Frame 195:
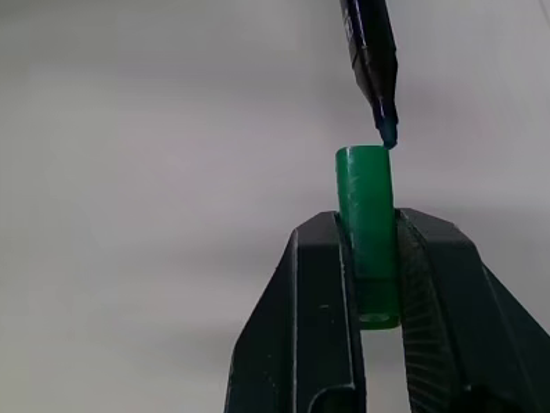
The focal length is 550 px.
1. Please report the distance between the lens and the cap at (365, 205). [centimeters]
About 9.6 cm.
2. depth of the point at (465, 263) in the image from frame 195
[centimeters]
About 7.2 cm.
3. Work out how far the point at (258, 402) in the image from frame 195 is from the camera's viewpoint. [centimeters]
About 6.1 cm.
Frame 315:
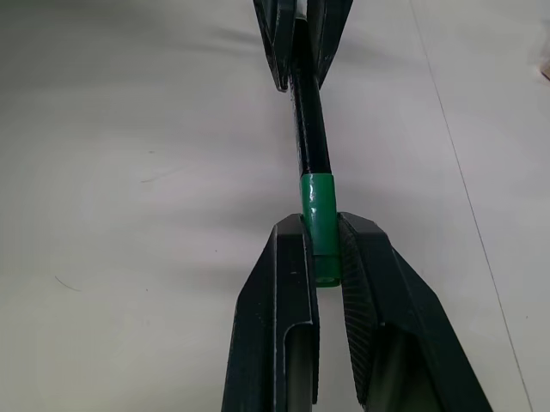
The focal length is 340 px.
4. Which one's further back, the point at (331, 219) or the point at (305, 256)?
The point at (331, 219).
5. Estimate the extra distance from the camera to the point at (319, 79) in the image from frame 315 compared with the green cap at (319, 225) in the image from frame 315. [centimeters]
About 2.3 cm.
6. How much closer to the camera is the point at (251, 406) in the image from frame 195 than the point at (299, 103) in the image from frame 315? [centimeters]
5.1 cm.
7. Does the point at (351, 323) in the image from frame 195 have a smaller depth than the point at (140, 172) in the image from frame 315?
Yes.
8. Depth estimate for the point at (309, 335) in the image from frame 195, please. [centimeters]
About 6.5 cm.
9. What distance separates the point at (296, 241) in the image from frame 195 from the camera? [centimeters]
About 8.4 cm.
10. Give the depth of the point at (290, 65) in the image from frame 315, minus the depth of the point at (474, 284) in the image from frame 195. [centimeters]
4.8 cm.
